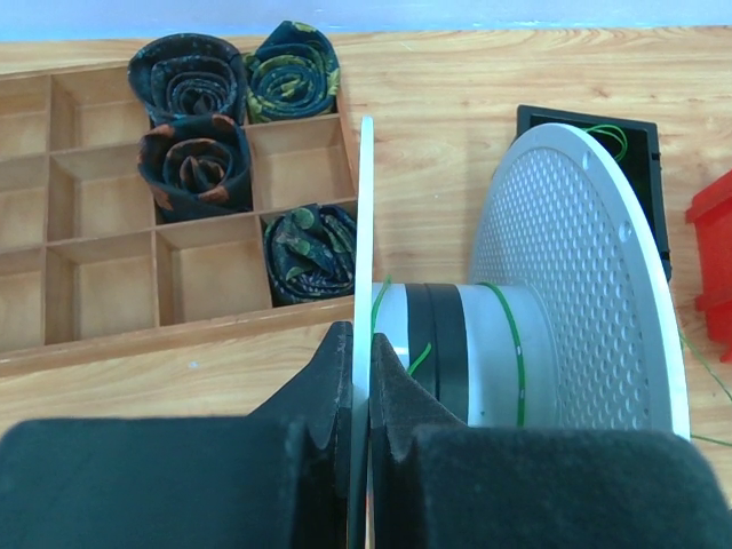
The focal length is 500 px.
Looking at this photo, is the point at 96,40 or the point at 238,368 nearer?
the point at 238,368

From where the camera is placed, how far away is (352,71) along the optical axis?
51.7 centimetres

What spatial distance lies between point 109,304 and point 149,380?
2.95 inches

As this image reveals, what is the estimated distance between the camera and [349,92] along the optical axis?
0.508 meters

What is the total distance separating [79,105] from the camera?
47.6 centimetres

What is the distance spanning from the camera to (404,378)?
102 mm

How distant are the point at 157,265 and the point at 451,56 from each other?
1.216 ft

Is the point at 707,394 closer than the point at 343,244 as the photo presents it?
No

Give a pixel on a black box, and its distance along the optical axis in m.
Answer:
(641, 130), 0.417 m

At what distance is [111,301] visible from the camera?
0.419 meters

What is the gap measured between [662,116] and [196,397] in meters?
0.540

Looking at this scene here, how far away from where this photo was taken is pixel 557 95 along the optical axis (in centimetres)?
52.1

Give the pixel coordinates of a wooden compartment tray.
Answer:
(42, 241)

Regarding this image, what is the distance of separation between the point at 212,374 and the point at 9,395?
0.162 m

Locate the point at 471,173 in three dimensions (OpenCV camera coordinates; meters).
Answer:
(0.103, -0.099, 0.484)

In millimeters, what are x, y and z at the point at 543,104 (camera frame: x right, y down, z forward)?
(186, -177, 516)

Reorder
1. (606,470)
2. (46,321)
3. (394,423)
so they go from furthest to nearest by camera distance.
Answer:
1. (46,321)
2. (394,423)
3. (606,470)

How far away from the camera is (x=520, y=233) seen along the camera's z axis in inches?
7.22

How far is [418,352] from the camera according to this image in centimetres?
15.4
